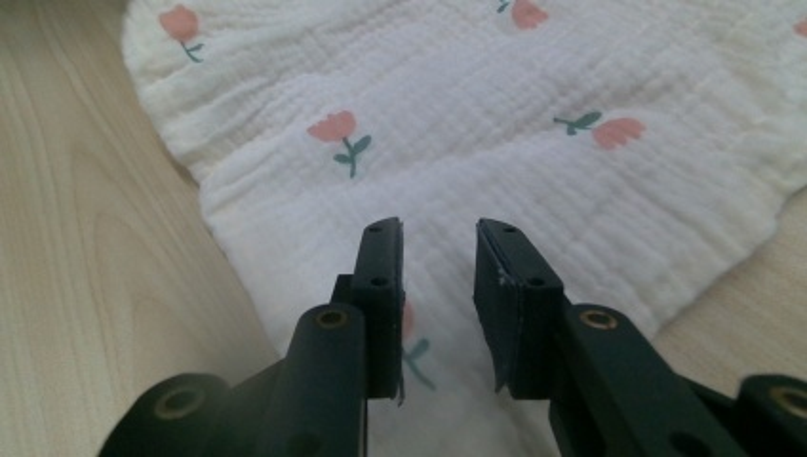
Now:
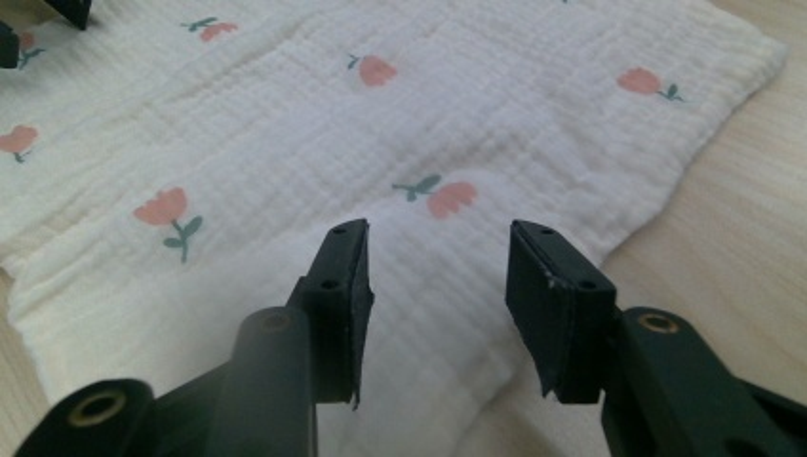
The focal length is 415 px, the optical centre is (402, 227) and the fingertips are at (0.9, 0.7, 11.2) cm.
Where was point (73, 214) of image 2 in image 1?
[251, 131]
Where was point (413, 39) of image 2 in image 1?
out of view
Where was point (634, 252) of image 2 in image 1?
out of view
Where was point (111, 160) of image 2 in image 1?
[280, 83]
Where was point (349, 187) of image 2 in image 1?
[511, 117]
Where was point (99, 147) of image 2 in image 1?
[268, 66]
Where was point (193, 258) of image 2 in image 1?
[360, 173]
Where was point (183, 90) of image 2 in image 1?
[341, 23]
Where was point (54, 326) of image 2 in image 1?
[239, 224]
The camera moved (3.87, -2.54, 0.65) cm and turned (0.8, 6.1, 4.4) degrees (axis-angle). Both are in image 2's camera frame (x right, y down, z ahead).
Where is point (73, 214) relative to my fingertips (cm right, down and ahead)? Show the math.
Match in image 1: (251, 131)
Lens distortion: small
Corrected for the turn = (251, 131) rotated by (-0.8, -6.1, -4.4) degrees = (192, 147)
Disparity in x = 192 − 73 = 119 px
Pixels from centre = 192 − 402 = -210 px
Depth = (focal length × move right − pixels from centre × move ahead) / disparity = (415 × 3.87 − (-210) × 0.65) / 119 = (1606.05 − (-136.5)) / 119 = 1742.55 / 119 = 14.6 cm
Right of the camera ≈ -11.7 cm
Down from the camera ≈ -0.5 cm
From the fingertips = (right, down, depth) − fingertips = (-11.7, -0.5, 14.6) − (0.9, 0.7, 11.2) = (-12.6, -1.2, 3.4) cm
Between the fingers? no
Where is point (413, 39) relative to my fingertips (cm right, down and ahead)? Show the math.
Match in image 1: out of view, so can't triangulate
Estimated depth ≈ 18.4 cm
Right of the camera = (x − centre x) × depth / focal length = (413 − 402) × 18.4 / 415 = 0.5 cm
Down from the camera = (y − centre y) × depth / focal length = (39 − 227) × 18.4 / 415 = -8.3 cm
From the fingertips = (right, down, depth) − fingertips = (0.5, -8.3, 18.4) − (0.9, 0.7, 11.2) = (-0.4, -9.0, 7.2) cm
Between the fingers? no
